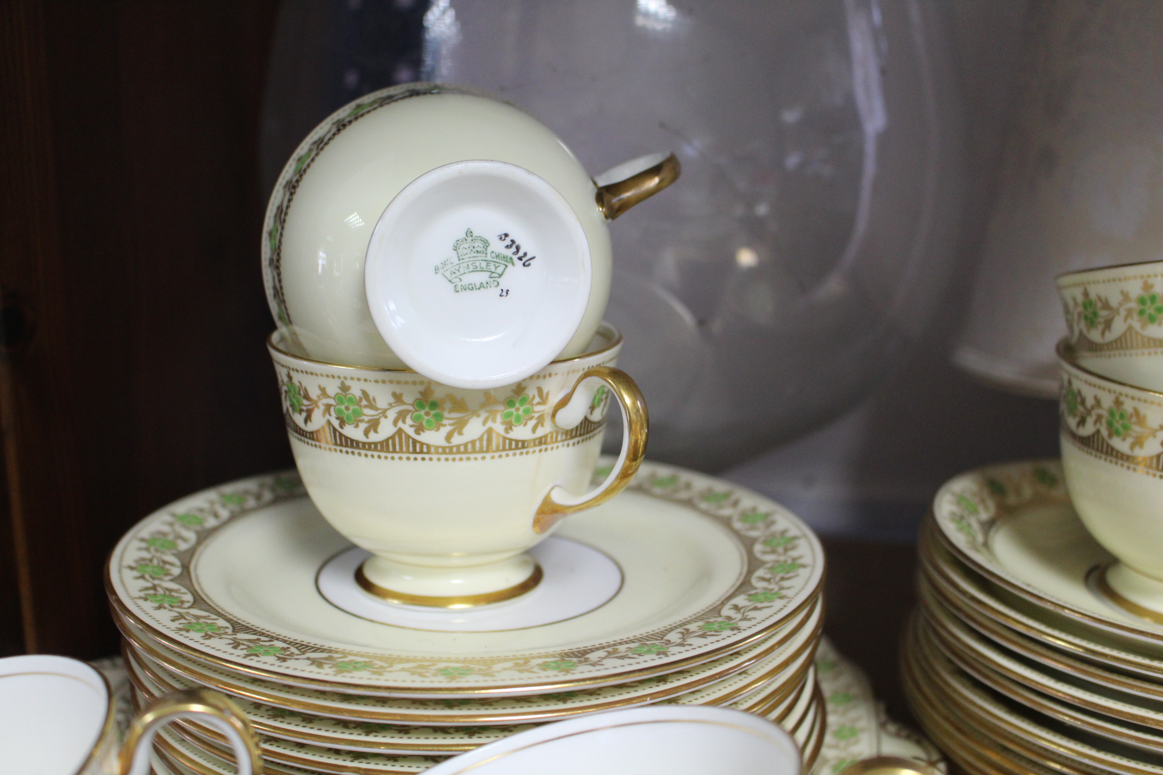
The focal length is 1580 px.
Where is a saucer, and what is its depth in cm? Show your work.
Location: (303, 638)
Opposite edges: (112, 597), (815, 586)
Size in pixels = sqrt((815 - 112)**2 + (597 - 586)**2) = 703 px
Actual size ~ 17.5 cm
Distance = focal length * actual size / size in pixels = 1580 * 17.5 / 703 = 39.3 cm
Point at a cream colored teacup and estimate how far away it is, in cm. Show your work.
Location: (454, 465)
Opposite edges: (300, 472), (642, 454)
Size in pixels = sqrt((642 - 300)**2 + (472 - 454)**2) = 342 px
Actual size ~ 8.2 cm
Distance = focal length * actual size / size in pixels = 1580 * 8.2 / 342 = 37.9 cm
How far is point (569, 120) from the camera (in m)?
0.451
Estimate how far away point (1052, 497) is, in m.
0.465
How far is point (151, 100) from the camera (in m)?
0.461
